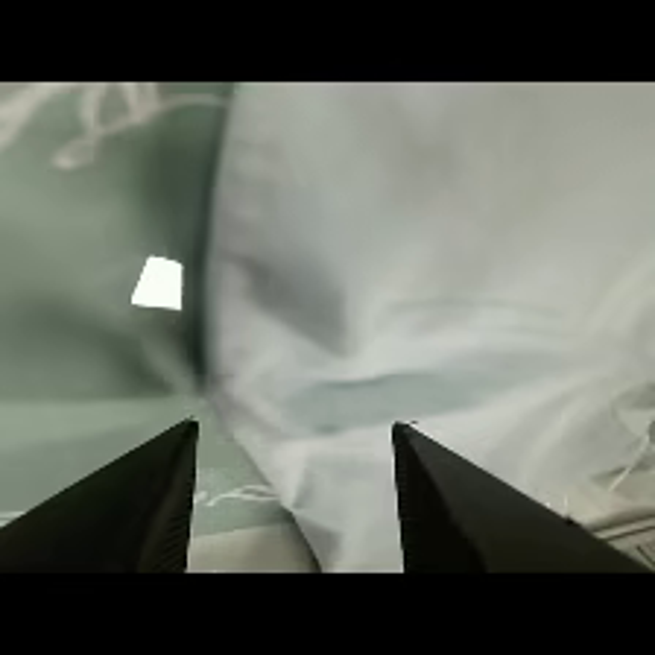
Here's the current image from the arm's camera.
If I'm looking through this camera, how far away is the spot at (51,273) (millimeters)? 141 millimeters.
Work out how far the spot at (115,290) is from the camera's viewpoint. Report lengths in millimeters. 151 millimeters.
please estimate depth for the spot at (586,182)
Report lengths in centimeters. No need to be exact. 20 centimeters.
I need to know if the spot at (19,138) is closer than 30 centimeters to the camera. Yes.
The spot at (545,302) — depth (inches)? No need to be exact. 9 inches.
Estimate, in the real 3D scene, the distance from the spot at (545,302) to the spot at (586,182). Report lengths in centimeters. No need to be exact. 5 centimeters.
